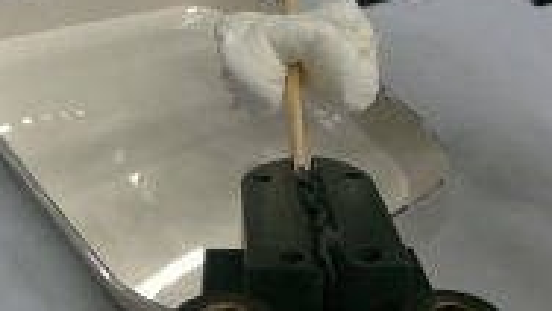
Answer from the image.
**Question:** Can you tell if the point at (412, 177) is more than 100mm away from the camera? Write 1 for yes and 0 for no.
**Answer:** 1

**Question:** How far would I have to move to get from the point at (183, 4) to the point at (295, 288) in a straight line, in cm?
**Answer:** approximately 23.1cm

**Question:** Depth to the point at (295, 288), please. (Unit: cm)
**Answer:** approximately 7.9cm

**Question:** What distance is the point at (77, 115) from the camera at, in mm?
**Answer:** approximately 219mm

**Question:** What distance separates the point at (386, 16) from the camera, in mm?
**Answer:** approximately 360mm

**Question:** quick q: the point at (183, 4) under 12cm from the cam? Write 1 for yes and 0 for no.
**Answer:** 0

